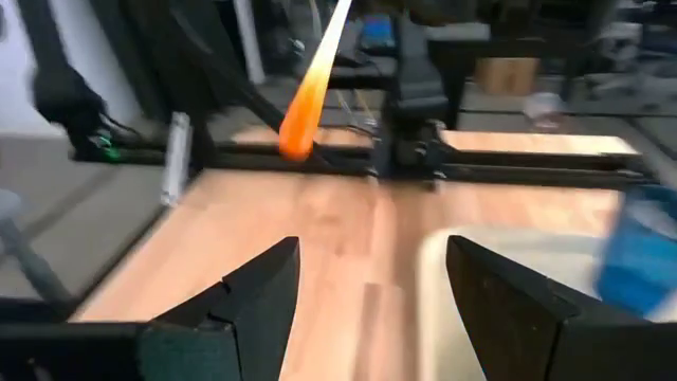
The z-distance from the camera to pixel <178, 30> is 18.6 in.
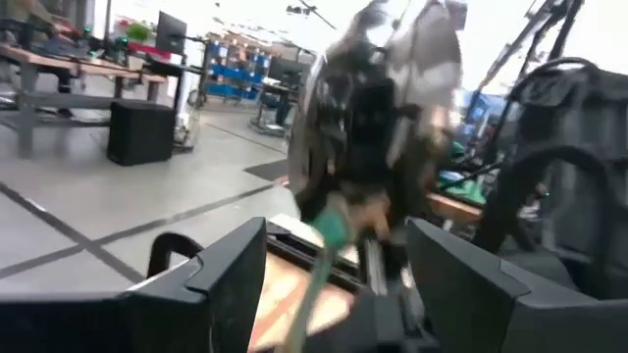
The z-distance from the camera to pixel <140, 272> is 66.1 in.
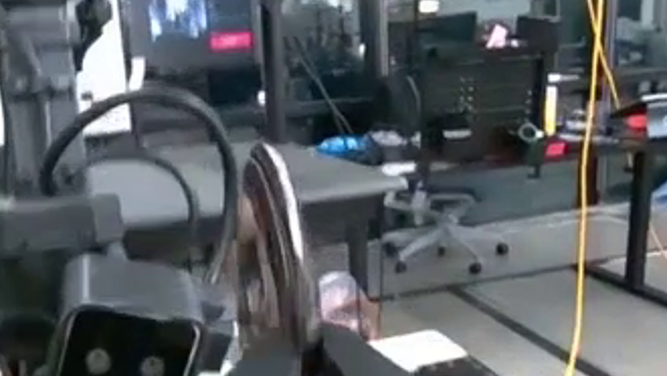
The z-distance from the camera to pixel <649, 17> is 183.7 in.
